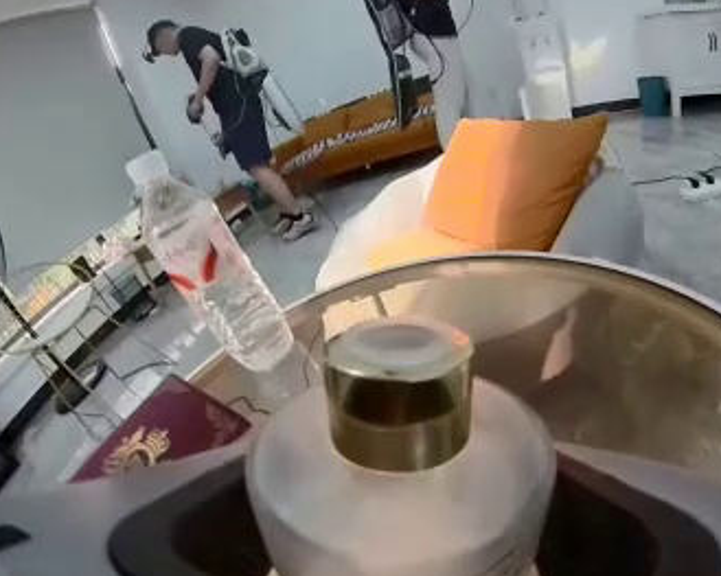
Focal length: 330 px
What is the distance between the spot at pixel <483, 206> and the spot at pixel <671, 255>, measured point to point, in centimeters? 65.4 centimeters
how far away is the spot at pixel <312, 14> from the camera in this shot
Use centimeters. 264.6 centimeters
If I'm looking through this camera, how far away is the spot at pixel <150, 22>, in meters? 2.535 meters
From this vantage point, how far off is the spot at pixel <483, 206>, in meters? 0.818 meters
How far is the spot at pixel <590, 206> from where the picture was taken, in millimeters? 568 millimeters
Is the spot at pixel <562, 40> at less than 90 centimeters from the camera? No
